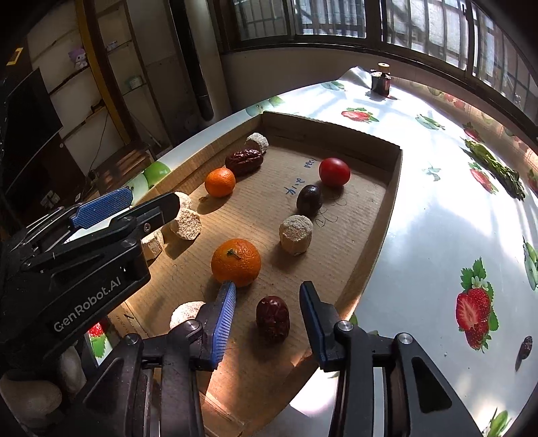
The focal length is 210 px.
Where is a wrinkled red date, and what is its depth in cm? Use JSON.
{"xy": [272, 318], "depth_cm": 11.6}
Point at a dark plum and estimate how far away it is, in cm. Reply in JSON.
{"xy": [309, 200], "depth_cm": 16.9}
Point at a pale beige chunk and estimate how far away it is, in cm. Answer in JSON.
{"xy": [296, 234], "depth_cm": 14.6}
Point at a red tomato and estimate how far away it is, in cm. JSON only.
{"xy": [334, 172], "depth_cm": 18.3}
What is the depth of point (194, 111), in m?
1.633
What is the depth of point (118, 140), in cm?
138.0
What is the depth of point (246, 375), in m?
0.111
